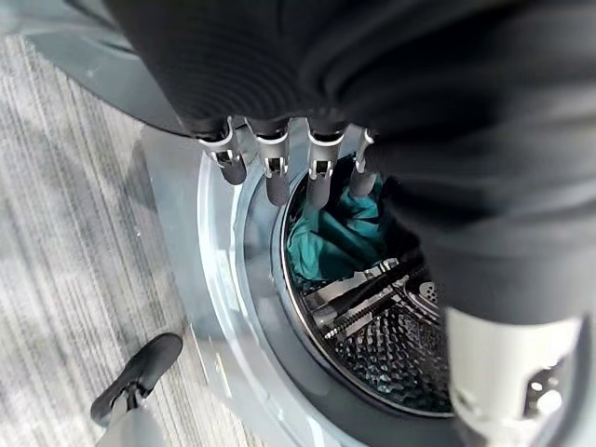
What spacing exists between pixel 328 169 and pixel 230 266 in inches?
10.93

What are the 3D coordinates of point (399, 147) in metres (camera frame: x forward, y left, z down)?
(0.062, -0.020, -0.020)

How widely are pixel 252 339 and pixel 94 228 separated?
0.371 m

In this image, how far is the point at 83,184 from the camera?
20.21 inches

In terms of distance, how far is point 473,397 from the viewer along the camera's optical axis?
83mm

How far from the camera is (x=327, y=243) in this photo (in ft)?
1.620

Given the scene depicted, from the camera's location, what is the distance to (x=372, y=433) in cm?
28.8

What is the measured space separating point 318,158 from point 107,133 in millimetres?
557

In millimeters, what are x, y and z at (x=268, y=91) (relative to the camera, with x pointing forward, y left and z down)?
(74, 9, -38)

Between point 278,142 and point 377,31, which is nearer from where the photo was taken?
point 377,31

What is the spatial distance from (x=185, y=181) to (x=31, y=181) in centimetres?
26.9

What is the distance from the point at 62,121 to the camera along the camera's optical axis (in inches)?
19.56

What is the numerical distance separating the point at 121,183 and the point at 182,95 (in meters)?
0.564

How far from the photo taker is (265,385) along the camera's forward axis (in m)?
0.395

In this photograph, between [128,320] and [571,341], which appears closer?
[571,341]

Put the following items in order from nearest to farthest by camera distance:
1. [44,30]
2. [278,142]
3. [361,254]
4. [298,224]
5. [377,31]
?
[377,31] → [278,142] → [44,30] → [298,224] → [361,254]

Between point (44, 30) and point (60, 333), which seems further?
point (60, 333)

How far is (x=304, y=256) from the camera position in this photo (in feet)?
1.553

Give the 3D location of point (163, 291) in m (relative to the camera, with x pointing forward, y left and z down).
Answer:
(0.589, 0.287, 0.104)

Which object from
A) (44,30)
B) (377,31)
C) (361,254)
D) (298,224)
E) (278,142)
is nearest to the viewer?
(377,31)

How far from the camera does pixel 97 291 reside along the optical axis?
1.730 ft

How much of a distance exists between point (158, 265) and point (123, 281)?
0.066 m

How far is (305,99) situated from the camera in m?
0.073
